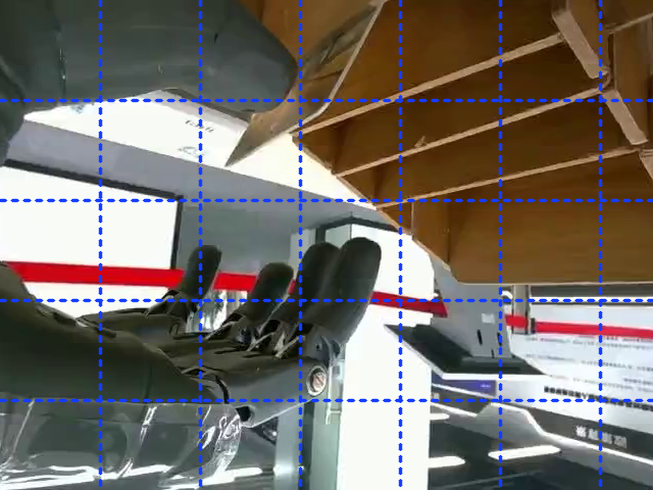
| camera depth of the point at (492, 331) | 148.3 centimeters |
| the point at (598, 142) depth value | 13.7 centimeters |
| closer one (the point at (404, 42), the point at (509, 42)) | the point at (509, 42) |
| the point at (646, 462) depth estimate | 597.5 centimeters |
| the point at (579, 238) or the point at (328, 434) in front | the point at (579, 238) |
